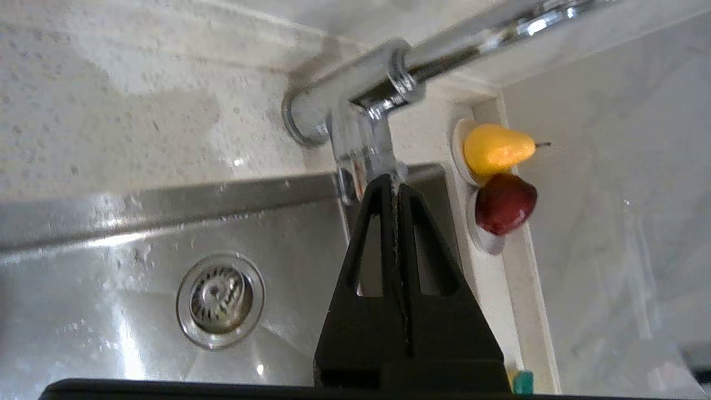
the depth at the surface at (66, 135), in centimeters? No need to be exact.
about 19 centimeters
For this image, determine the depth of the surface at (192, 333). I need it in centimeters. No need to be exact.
about 45 centimeters
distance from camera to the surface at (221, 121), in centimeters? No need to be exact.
about 26 centimeters
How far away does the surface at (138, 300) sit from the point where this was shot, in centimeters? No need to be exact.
about 41 centimeters
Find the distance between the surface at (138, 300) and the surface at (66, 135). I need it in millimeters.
about 274 millimeters
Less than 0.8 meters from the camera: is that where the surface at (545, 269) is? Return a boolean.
true
